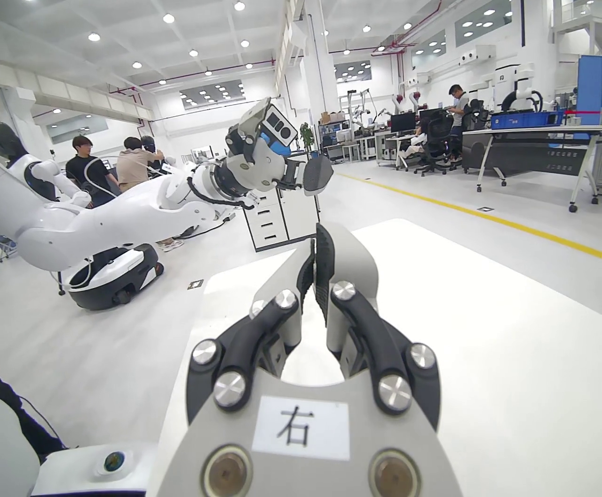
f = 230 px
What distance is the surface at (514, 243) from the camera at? Around 1.61 metres.
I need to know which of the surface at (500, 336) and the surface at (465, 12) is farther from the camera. The surface at (465, 12).
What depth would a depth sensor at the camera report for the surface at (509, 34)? Around 4.15 metres.
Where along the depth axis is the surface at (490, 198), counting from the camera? Around 2.44 metres.
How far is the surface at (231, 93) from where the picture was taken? Around 6.04 metres.
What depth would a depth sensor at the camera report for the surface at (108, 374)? Around 1.30 metres.
